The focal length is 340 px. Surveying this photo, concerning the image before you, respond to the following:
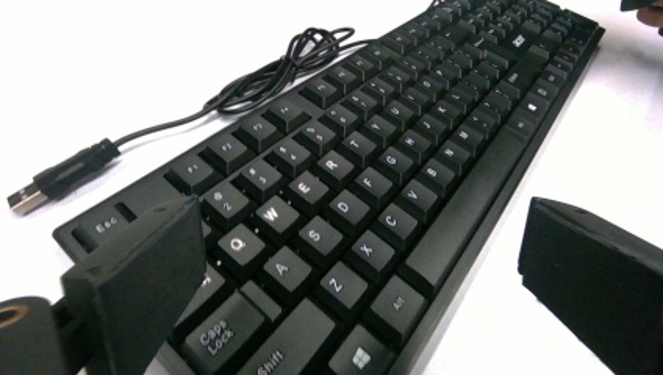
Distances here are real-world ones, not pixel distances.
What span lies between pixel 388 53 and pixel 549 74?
0.123 meters

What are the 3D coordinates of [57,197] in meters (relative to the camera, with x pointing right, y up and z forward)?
(-0.123, -0.004, 0.151)

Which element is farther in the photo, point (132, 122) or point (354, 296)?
point (132, 122)

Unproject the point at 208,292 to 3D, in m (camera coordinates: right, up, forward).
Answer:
(-0.042, -0.036, 0.115)

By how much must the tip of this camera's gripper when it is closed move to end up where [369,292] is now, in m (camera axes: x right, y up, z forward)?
(0.005, -0.032, 0.014)

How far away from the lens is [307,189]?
0.485 ft

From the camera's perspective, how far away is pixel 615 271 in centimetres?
6.6

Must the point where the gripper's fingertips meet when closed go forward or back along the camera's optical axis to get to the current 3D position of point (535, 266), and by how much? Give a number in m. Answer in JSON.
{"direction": "back", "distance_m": 0.028}

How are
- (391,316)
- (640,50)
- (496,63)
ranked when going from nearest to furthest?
(391,316)
(496,63)
(640,50)

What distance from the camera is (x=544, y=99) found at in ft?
0.731

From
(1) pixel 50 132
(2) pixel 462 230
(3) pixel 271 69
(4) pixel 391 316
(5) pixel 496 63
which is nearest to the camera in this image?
(4) pixel 391 316

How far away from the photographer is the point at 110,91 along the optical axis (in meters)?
0.199

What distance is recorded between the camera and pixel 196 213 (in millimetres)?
82

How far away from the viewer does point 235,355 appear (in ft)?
0.346

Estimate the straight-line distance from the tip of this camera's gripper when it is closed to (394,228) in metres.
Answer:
0.035

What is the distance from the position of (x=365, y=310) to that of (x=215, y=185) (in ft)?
0.266

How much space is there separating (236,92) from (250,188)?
0.084 m

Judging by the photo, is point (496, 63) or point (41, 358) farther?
point (496, 63)

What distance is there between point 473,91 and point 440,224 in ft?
0.360

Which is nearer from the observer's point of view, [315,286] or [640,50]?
[315,286]

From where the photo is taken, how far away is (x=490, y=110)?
0.205 metres

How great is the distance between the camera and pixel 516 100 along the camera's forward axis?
8.73 inches

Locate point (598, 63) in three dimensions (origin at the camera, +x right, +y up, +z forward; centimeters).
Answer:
(24.0, 11.2, 30.3)

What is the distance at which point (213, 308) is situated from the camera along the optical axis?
0.379 feet

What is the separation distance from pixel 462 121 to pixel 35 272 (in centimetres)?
21.8

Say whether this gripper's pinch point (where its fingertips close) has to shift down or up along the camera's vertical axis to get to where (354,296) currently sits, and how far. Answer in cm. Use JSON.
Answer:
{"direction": "down", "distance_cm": 3.2}
